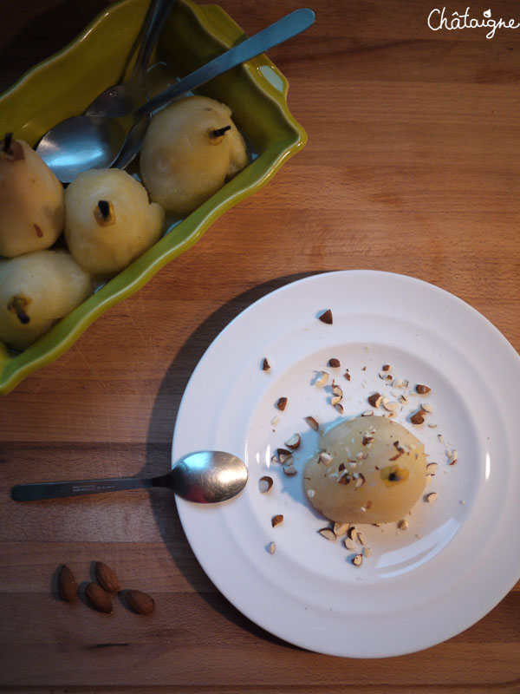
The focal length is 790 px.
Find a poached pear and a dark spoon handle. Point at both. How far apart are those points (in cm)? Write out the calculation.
Poached pear: at (191, 153), depth ≈ 52.3 cm
Dark spoon handle: at (75, 487), depth ≈ 54.8 cm
Difference across the image ≈ 24.0 cm
Depth difference = 54.8 − 52.3 = 2.5 cm
Distance = √(difference across the image² + depth difference²) = √(24.0² + 2.5²) = 24.1 cm
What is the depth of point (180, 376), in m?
0.574
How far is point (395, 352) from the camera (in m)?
0.573
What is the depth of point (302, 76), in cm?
61.0
